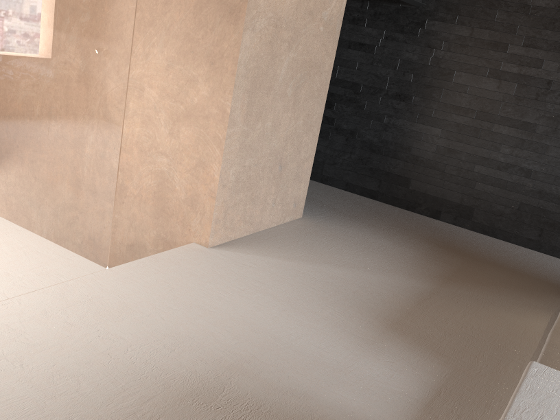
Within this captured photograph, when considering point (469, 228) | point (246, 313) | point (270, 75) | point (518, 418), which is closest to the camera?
point (518, 418)

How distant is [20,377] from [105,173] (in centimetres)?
134

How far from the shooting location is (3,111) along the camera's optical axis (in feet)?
9.58

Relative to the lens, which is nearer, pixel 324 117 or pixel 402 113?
pixel 402 113

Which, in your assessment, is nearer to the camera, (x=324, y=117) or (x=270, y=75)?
(x=270, y=75)

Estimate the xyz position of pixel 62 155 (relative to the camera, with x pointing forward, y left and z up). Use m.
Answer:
(3.29, 1.17, 0.29)

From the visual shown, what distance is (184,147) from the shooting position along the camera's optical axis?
4.50m

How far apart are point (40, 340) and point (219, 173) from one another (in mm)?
1813

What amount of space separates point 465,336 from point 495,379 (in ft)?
1.62

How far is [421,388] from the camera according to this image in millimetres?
3185

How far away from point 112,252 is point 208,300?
1.67 meters

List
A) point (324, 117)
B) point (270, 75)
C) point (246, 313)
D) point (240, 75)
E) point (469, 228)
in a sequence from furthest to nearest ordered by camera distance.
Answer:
point (324, 117)
point (469, 228)
point (270, 75)
point (240, 75)
point (246, 313)

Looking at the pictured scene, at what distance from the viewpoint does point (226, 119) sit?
426 cm

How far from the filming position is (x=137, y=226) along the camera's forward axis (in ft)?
16.0

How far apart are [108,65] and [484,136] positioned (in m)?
4.13

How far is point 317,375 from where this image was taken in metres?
3.11

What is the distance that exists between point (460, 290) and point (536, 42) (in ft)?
8.89

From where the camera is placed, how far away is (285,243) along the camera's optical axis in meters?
4.93

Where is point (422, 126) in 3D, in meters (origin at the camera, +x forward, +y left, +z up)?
(6.47, -1.52, 0.89)

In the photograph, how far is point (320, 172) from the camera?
716cm

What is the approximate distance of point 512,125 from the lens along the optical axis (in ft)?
19.8

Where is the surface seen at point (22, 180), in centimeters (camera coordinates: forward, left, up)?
(313, 132, 15)

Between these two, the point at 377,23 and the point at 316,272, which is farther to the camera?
the point at 377,23
